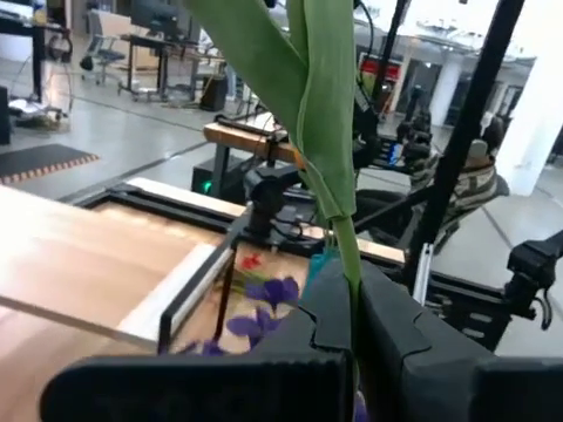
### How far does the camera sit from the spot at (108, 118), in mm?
4891 mm.

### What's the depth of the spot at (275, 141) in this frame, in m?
1.867 m.

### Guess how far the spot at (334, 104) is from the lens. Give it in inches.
3.7 in.

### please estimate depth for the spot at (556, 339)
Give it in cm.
218.5 cm.

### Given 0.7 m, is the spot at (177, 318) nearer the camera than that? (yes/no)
Yes.

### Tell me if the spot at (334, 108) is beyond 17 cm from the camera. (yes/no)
No.

